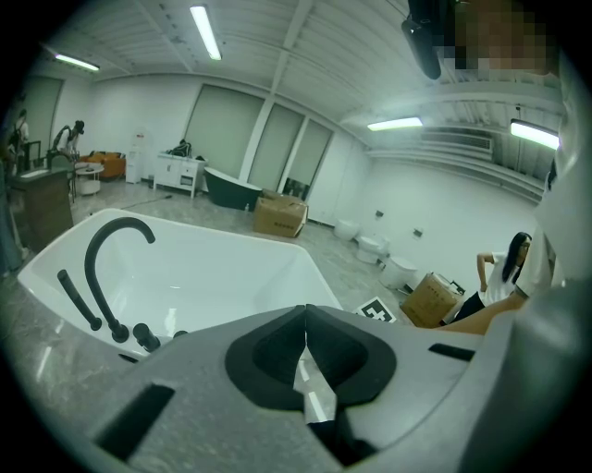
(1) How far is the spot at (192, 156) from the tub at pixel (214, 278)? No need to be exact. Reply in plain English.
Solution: Approximately 11 ft.
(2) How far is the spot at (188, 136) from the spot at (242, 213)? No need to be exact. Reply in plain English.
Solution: Approximately 8 ft.
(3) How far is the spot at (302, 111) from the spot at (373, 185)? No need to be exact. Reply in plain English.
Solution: Approximately 9 ft.
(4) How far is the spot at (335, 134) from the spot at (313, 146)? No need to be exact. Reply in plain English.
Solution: Approximately 2 ft.
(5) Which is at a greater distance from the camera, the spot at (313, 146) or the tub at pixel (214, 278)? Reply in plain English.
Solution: The spot at (313, 146) is further away.
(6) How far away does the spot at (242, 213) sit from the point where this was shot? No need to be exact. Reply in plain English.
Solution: That's 9 ft.
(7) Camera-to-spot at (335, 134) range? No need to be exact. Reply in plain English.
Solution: The spot at (335, 134) sits about 10 ft away.
